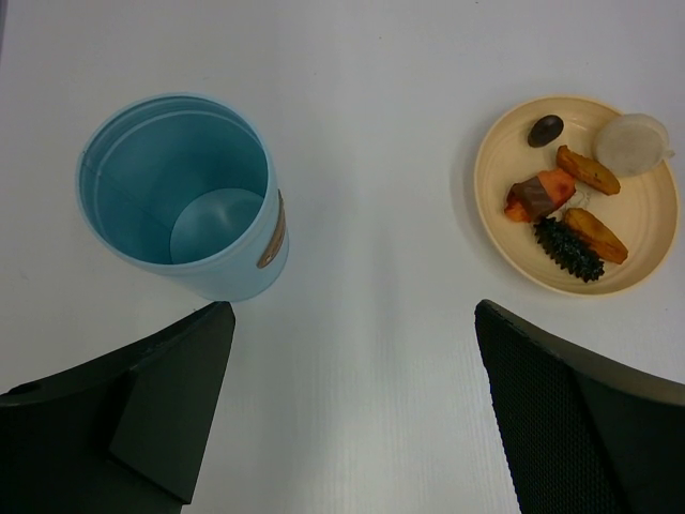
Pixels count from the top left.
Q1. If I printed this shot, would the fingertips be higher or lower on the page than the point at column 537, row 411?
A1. The fingertips are higher in the shot.

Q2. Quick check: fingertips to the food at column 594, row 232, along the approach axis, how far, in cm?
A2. 18.5 cm in the pointing direction.

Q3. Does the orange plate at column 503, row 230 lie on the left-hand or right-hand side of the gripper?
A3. Right, judging by the image.

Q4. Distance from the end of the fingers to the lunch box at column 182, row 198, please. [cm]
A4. My estimate: 25.4 cm.

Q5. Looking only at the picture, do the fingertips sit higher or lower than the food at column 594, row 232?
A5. The fingertips are lower in the picture.

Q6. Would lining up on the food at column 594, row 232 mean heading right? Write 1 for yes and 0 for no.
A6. 1

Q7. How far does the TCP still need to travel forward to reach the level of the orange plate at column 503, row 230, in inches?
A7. Around 7.6 in forward.

